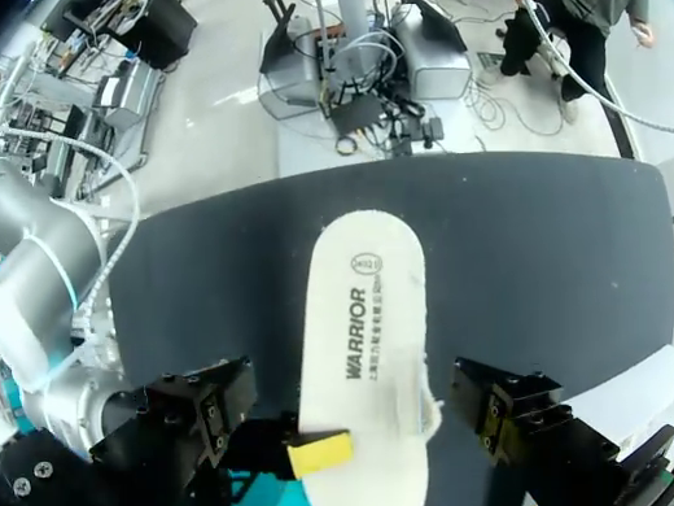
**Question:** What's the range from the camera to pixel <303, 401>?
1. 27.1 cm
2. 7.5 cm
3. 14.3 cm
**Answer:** 3

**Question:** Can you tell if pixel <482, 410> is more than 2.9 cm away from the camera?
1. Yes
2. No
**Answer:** 1

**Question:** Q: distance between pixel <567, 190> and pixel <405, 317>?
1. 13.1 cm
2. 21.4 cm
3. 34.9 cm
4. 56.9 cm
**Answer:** 3

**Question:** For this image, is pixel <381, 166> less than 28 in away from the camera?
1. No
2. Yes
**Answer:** 2

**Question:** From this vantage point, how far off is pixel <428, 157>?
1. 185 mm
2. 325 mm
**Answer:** 2

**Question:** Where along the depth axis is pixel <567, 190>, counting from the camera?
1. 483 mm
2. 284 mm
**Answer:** 2

